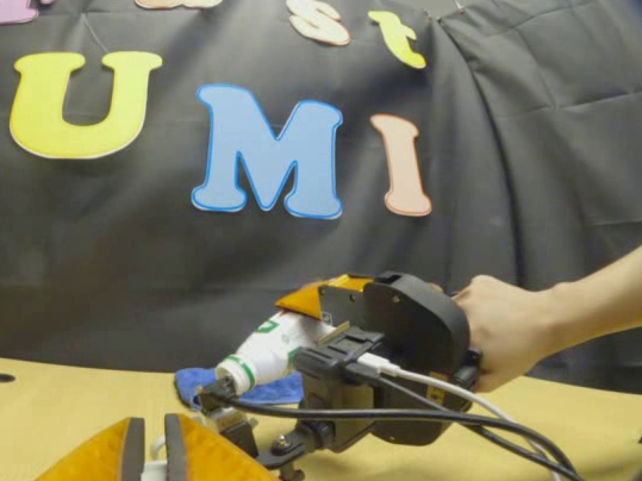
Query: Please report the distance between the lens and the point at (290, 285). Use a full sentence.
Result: From the viewpoint of this photo, the point at (290, 285) is 33.3 inches away.
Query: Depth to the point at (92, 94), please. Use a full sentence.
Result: Along the camera's viewing axis, the point at (92, 94) is 26.4 inches out.
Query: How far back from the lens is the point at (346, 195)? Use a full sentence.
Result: The range from the camera to the point at (346, 195) is 36.9 inches.
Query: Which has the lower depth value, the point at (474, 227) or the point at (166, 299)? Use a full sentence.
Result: Between the point at (474, 227) and the point at (166, 299), the one closer to the camera is the point at (166, 299).
